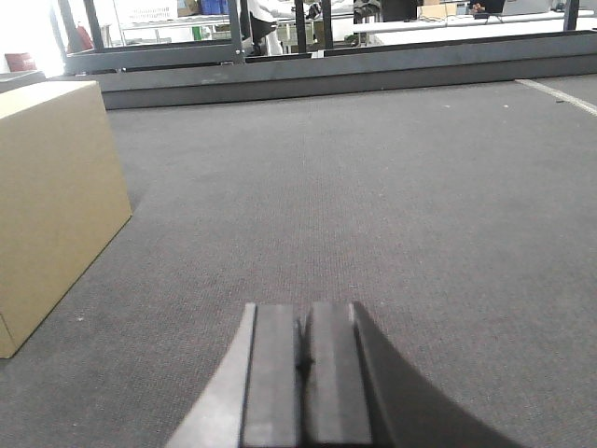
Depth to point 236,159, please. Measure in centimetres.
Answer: around 68.2 cm
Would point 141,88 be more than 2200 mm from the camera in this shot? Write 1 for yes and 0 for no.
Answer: 0
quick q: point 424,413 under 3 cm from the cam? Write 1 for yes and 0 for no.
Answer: 0
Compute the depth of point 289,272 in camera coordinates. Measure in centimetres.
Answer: around 40.2 cm
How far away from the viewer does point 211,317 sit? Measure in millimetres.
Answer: around 354 mm
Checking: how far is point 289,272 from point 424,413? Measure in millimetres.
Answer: around 331 mm
